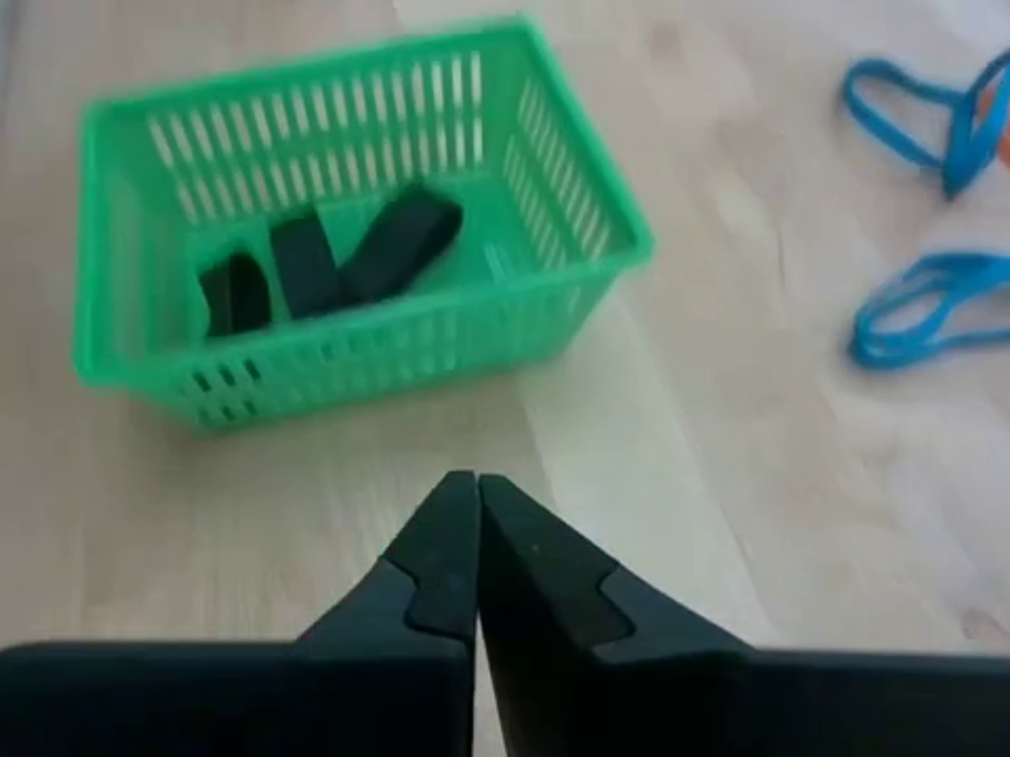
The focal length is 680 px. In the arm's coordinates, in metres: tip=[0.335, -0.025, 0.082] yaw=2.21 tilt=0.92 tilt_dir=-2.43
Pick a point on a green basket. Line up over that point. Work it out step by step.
Green basket: pixel (352, 232)
Spot straight below the gripper: (492, 622)
Offset right in the image ≈ -0.045 m
Offset up in the image ≈ 0.141 m
Image right, in the arm's axes = (cos(yaw), sin(yaw)) = (cos(2.21), sin(2.21)) = (-0.597, 0.803)
Image up, in the arm's axes = (-sin(yaw), cos(yaw)) = (-0.803, -0.597)
Move = offset right × image right + offset up × image up = -0.045 × (-0.597, 0.803) + 0.141 × (-0.803, -0.597) = (-0.086, -0.120) m
Target = tip + move = (0.335, -0.025) + (-0.086, -0.120) = (0.249, -0.145) m
Length of the move = √((-0.086)² + (-0.120)²) = 0.148 m
Lined up already (within 0.02 m)? 0.148 ≥ 0.02, so no
